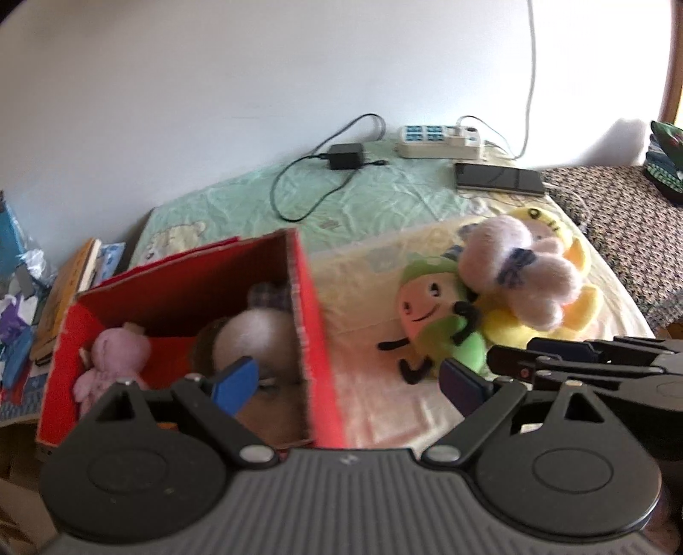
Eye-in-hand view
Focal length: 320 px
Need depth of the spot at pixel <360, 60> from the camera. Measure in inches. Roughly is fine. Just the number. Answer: 20
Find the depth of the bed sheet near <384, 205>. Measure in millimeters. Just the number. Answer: 479
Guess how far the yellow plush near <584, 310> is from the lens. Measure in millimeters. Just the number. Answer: 234
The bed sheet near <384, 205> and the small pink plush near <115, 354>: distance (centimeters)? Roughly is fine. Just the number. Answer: 41
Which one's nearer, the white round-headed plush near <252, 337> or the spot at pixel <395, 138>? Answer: white round-headed plush near <252, 337>
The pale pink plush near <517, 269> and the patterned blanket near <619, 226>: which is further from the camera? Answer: patterned blanket
